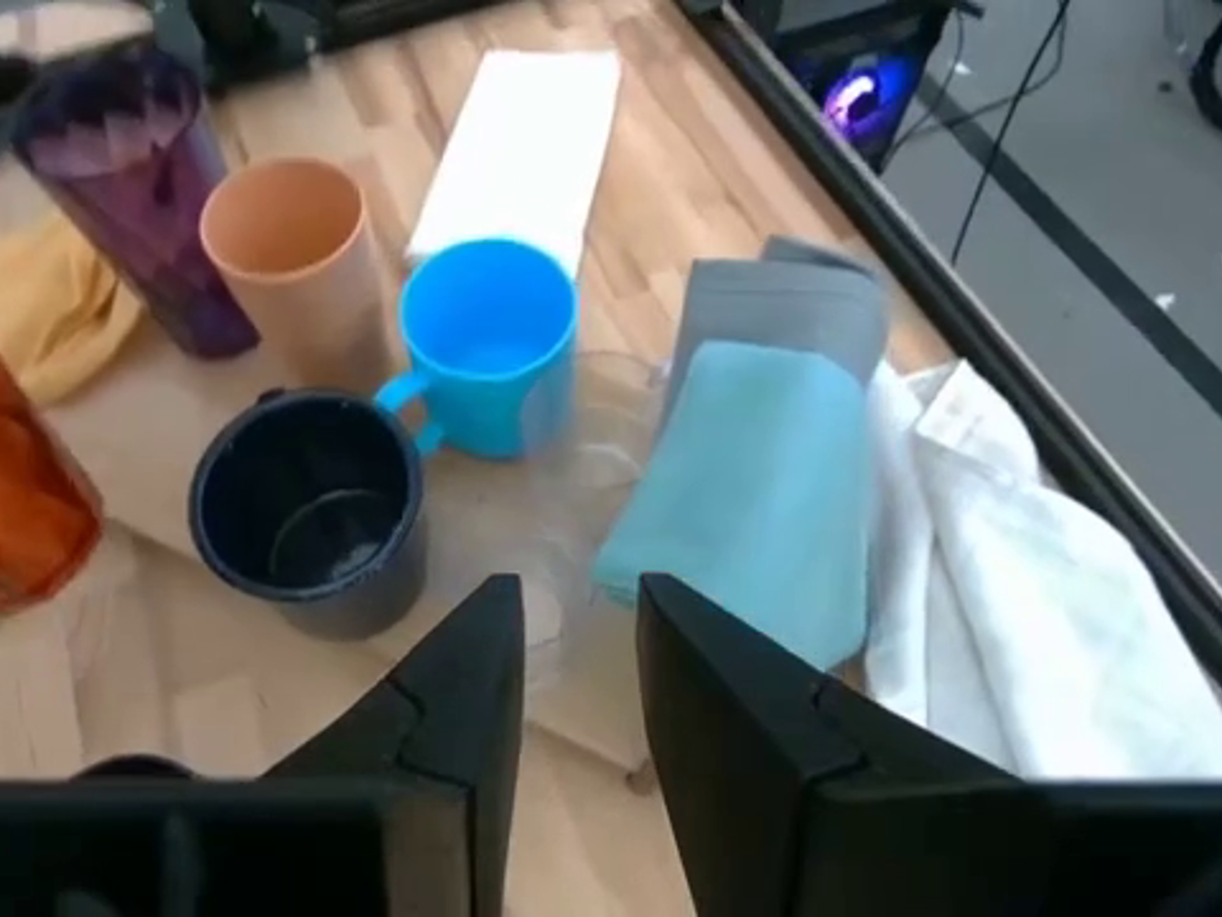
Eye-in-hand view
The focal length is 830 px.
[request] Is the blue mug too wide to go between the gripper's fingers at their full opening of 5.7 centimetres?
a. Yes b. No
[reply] a
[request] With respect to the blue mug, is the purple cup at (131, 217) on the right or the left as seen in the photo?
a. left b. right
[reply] a
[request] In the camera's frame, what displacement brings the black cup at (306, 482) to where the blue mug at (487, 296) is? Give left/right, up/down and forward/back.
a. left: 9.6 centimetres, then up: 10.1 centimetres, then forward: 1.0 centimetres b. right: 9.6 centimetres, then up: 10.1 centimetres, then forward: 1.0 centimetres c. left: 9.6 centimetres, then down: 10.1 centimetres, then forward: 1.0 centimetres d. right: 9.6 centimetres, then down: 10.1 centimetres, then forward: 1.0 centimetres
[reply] b
